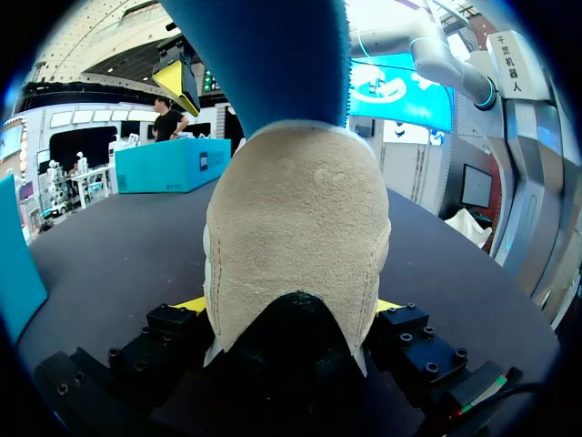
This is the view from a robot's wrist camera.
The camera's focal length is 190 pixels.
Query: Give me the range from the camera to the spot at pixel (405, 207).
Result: 44 centimetres
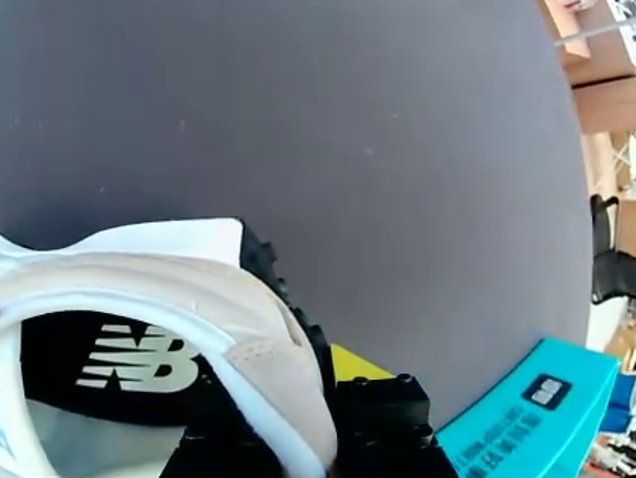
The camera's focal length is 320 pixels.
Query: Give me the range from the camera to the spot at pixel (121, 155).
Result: 18 centimetres
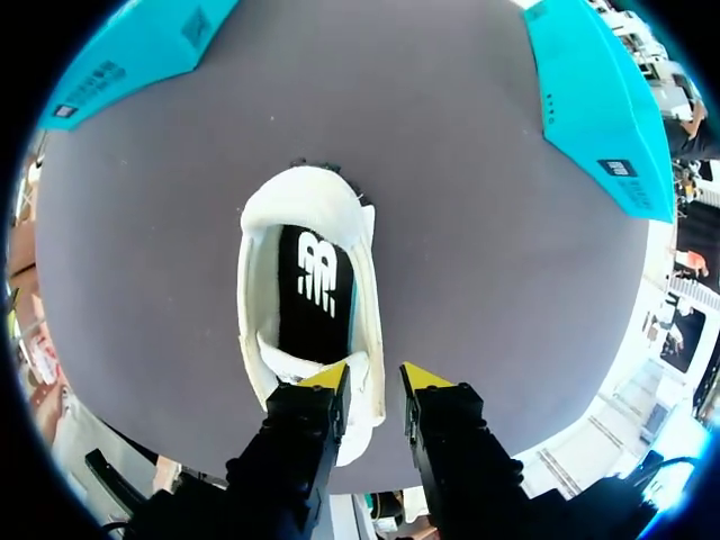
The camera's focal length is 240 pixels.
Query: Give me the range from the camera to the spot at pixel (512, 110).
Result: 19 centimetres
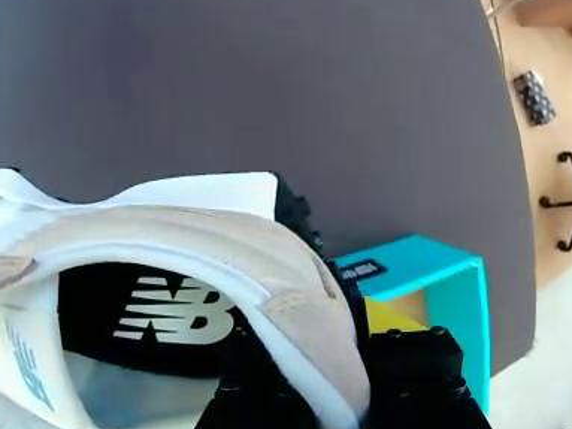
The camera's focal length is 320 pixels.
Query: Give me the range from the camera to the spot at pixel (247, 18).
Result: 35 centimetres
